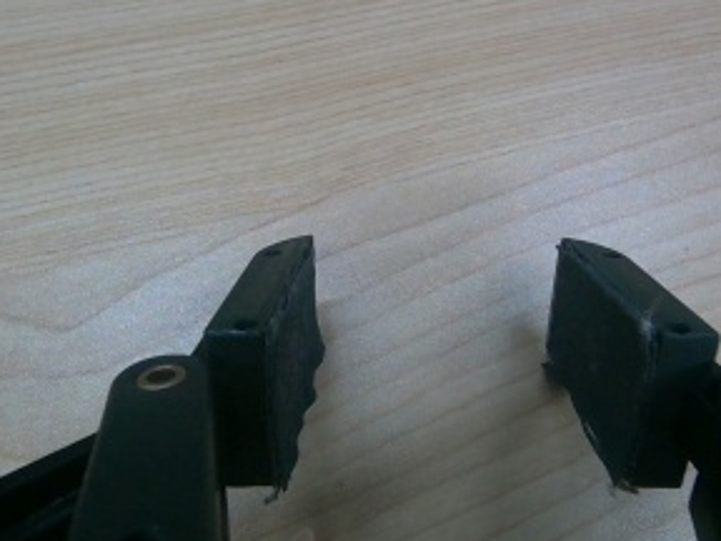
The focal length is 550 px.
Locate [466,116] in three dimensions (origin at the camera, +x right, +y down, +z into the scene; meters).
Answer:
(0.026, -0.038, 0.133)

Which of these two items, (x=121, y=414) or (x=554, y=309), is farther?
(x=554, y=309)

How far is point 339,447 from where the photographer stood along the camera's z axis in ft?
0.332

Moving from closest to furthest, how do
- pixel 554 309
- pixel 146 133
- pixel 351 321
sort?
pixel 554 309 → pixel 351 321 → pixel 146 133

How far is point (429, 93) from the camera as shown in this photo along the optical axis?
136 millimetres

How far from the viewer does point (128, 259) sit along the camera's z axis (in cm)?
12.0

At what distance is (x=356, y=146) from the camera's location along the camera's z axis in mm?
130

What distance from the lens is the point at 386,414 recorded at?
0.104 metres

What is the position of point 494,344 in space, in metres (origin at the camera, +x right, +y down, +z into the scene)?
(0.027, 0.015, 0.108)

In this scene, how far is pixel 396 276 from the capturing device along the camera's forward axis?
115mm

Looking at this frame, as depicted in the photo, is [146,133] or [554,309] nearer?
[554,309]

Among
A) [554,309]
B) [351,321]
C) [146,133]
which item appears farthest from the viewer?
[146,133]

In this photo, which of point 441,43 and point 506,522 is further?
point 441,43

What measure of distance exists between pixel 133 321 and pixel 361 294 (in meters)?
0.047

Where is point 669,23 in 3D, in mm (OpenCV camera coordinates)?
(85, -68, 144)

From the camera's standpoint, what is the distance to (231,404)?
7.0cm

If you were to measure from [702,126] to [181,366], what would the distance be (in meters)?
0.131

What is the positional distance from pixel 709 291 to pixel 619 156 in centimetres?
3.7

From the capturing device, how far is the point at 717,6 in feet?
0.480

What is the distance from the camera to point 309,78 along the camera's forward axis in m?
0.140

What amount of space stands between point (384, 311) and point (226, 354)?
48 mm

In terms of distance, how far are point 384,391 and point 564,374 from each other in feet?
0.111
